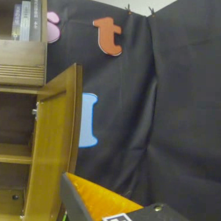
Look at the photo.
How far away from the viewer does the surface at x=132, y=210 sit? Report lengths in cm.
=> 11.2 cm from the camera.
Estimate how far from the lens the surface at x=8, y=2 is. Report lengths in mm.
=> It's 666 mm away.
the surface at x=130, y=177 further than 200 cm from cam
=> No
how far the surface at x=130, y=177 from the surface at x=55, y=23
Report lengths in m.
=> Roughly 1.057 m.
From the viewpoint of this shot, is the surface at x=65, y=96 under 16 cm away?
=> No
